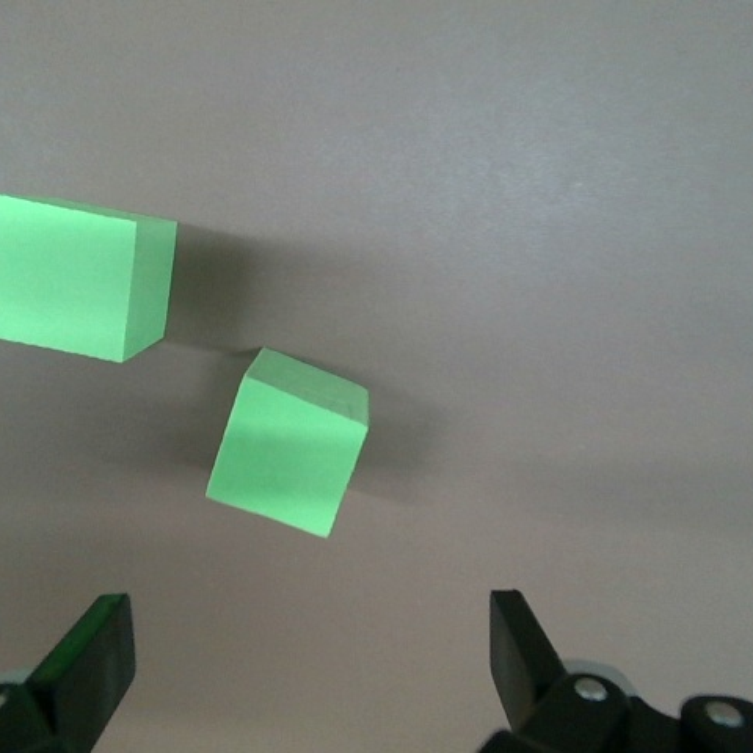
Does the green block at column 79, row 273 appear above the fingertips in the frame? Yes.
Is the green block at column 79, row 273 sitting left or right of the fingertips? Left.
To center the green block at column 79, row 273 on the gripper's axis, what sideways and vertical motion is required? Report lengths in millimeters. Left: 102 mm; up: 93 mm.
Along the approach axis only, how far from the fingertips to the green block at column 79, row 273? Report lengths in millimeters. 98 mm.
